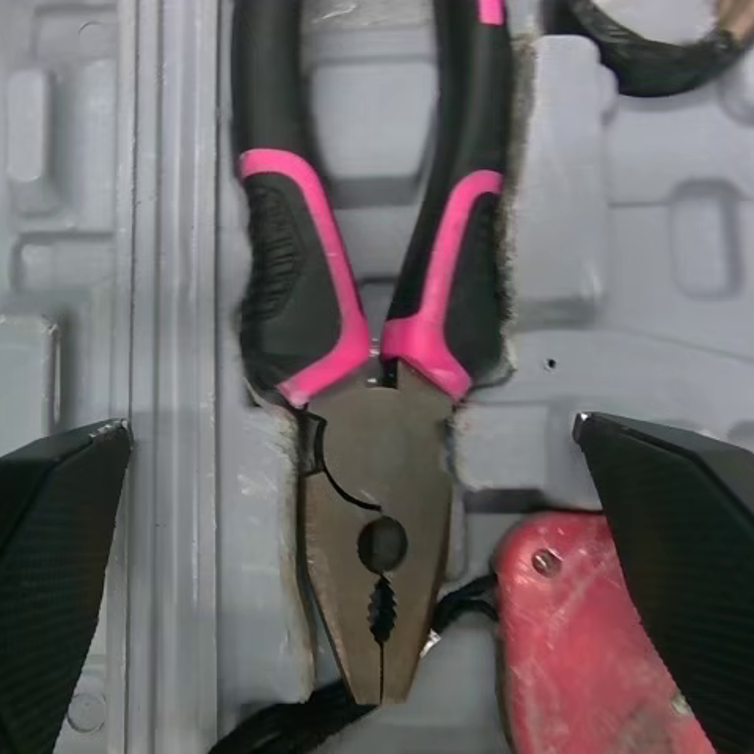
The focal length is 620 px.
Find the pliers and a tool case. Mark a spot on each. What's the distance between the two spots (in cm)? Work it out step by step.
Pliers: pixel (374, 470), depth ~ 10.5 cm
Tool case: pixel (43, 231), depth ~ 12.5 cm
Gap in the image plane ~ 8.0 cm
Depth gap = 12.5 - 10.5 = 2.0 cm
Straight-line distance = sqrt(gap in the image plane**2 + depth gap**2) = sqrt(8.0**2 + 2.0**2) = 8.2 cm
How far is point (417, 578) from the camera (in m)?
0.103
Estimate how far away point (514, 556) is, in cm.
10.6
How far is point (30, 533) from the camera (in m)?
0.066
